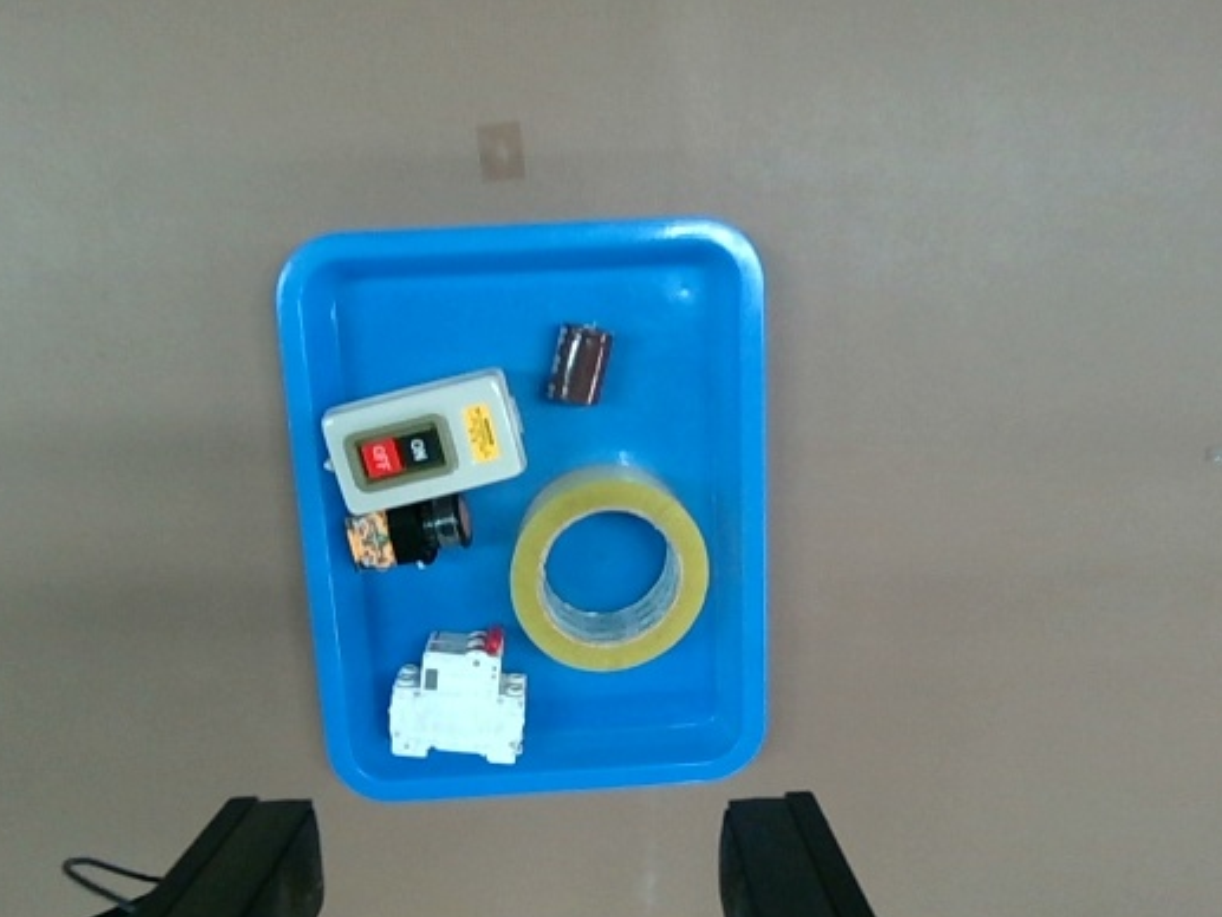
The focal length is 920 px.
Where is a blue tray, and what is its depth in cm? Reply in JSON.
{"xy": [379, 310], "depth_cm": 52.0}
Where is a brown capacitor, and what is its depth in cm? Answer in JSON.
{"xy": [580, 365], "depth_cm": 50.9}
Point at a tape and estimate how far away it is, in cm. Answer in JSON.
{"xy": [589, 641], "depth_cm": 52.3}
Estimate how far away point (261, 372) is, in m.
0.52
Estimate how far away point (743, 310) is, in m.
0.50
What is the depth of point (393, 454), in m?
0.48
